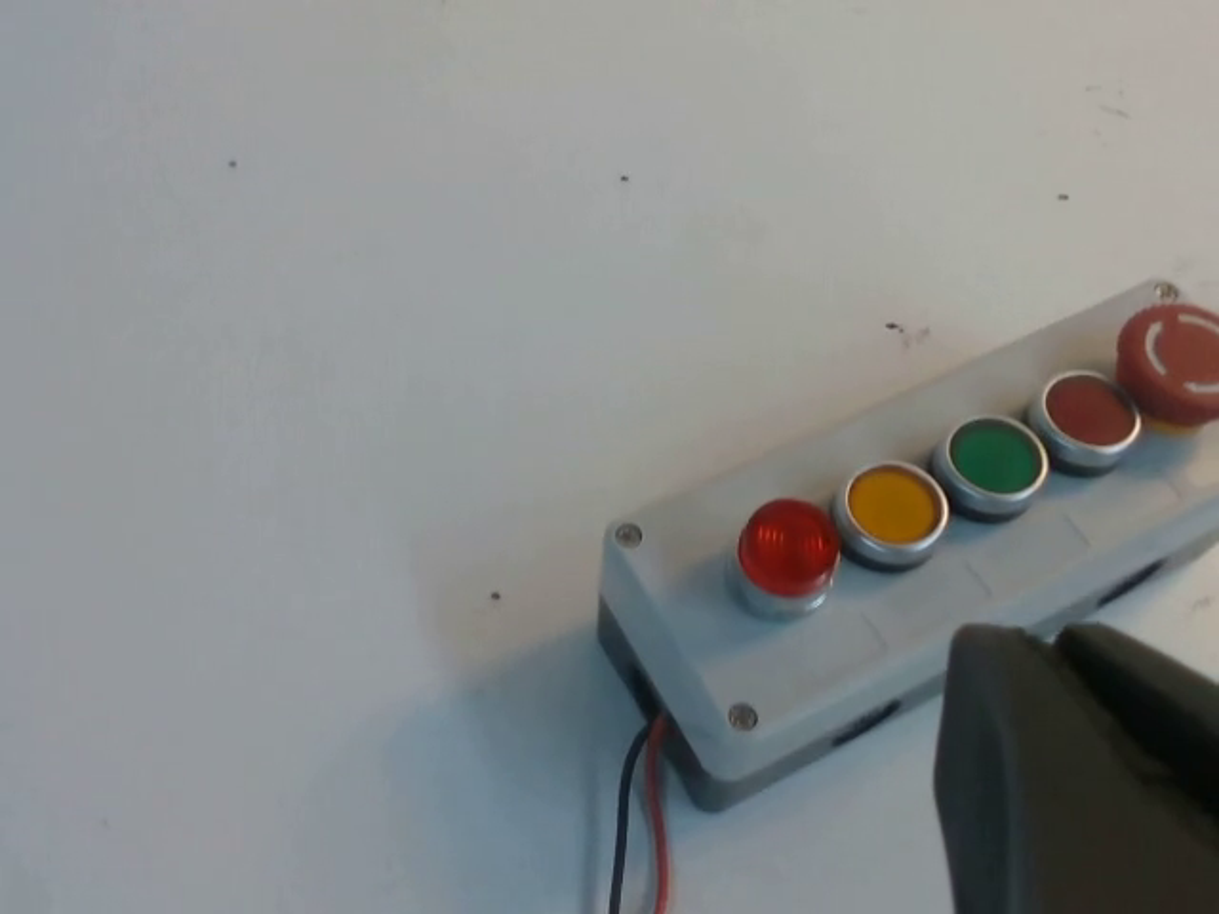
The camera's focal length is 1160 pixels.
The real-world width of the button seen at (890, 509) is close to 2.8 centimetres.
